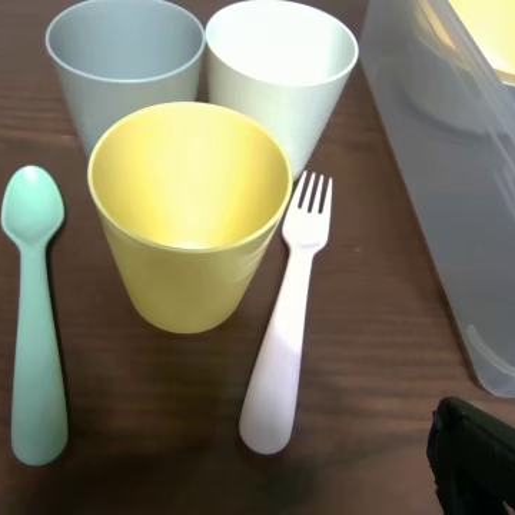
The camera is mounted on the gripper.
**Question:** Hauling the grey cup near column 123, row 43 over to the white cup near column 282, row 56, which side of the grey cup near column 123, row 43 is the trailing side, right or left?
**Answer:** Left

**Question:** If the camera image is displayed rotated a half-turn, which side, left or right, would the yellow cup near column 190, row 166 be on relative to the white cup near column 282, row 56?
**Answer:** Right

